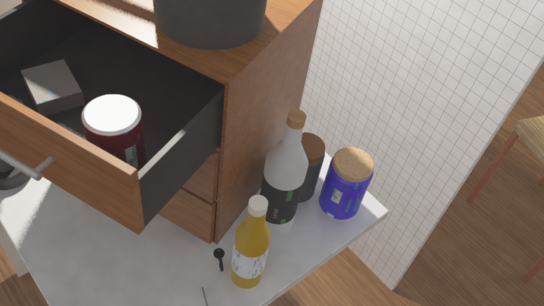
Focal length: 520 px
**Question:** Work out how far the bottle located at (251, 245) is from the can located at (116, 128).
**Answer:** 0.311 metres

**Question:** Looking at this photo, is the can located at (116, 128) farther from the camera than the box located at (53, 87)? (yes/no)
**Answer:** no

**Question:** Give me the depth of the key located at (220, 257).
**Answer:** 0.985 metres

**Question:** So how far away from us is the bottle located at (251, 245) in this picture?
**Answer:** 0.844 metres

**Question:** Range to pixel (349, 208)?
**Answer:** 1.043 metres

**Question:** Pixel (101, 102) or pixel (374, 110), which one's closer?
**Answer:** pixel (101, 102)

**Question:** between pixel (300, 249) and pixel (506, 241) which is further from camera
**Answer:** pixel (506, 241)

